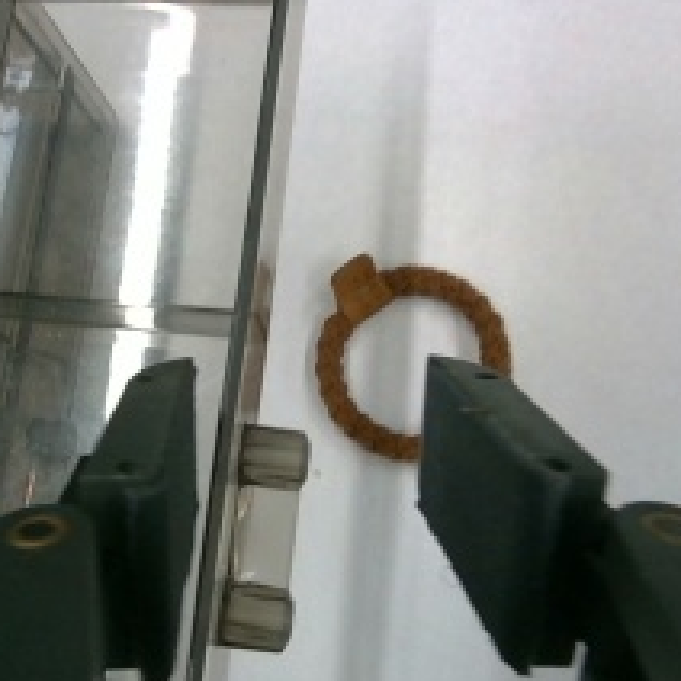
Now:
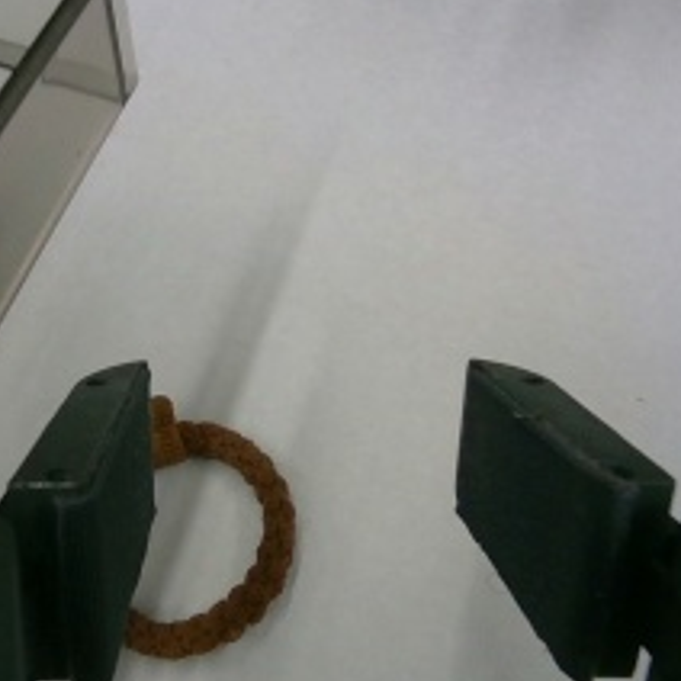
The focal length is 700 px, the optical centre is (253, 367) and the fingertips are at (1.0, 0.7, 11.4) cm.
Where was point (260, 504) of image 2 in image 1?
[470, 321]
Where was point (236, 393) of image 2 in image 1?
[416, 234]
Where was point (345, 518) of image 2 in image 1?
[543, 314]
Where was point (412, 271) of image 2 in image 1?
[542, 79]
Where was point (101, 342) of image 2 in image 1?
[282, 222]
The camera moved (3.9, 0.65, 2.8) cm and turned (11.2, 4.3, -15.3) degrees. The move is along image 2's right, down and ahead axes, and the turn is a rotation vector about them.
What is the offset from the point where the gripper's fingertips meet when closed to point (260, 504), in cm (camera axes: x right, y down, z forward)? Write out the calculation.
Same point in image 1: (470, 321)
Lens distortion: small
With the camera's turn undone = (470, 321) rotated by (-11.2, -4.3, 15.3) degrees = (403, 508)
Parallax in x = 403 − 260 = 143 px
Pixels from centre = 403 − 253 = 150 px
Depth = (focal length × move right − pixels from centre × move ahead) ÷ parallax = (700 × 3.9 − 150 × 2.8) ÷ 143 = (2730 − 420) ÷ 143 = 2310 ÷ 143 = 16.2 cm
Right of the camera = (x − centre x) × depth ÷ focal length = (260 − 253) × 16.2 ÷ 700 = 0.2 cm
Down from the camera = (y − centre y) × depth ÷ focal length = (504 − 367) × 16.2 ÷ 700 = 3.2 cm
Offset = (right, down, depth) − fingertips = (0.2, 3.2, 16.2) − (1.0, 0.7, 11.4) = (-0.8, 2.5, 4.8) cm
If I closed now, would that point be between the fingertips? no
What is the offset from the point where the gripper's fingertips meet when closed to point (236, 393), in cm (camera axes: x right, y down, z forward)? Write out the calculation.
Same point in image 1: (416, 234)
Lens distortion: small
With the camera's turn undone = (416, 234) rotated by (-11.2, -4.3, 15.3) degrees = (371, 411)
Parallax in x = 371 − 236 = 135 px
Pixels from centre = 371 − 253 = 118 px
Depth = (focal length × move right − pixels from centre × move ahead) ÷ parallax = (700 × 3.9 − 118 × 2.8) ÷ 135 = (2730 − 330.4) ÷ 135 = 2399.6 ÷ 135 = 17.8 cm
Right of the camera = (x − centre x) × depth ÷ focal length = (236 − 253) × 17.8 ÷ 700 = -0.4 cm
Down from the camera = (y − centre y) × depth ÷ focal length = (393 − 367) × 17.8 ÷ 700 = 0.7 cm
Offset = (right, down, depth) − fingertips = (-0.4, 0.7, 17.8) − (1.0, 0.7, 11.4) = (-1.4, 0.0, 6.4) cm
If I closed now, would that point be between the fingertips? no
